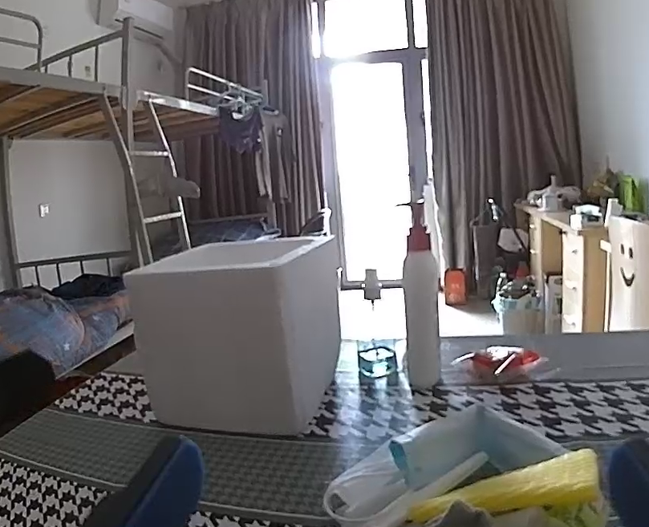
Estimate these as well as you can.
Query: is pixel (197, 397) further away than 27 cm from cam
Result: yes
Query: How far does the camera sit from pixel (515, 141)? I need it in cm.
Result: 361.2 cm
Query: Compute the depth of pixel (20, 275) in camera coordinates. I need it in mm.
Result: 2458 mm
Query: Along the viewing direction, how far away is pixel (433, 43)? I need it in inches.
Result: 143.5 in
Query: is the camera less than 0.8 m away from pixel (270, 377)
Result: yes
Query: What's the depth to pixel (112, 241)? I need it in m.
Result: 3.442 m
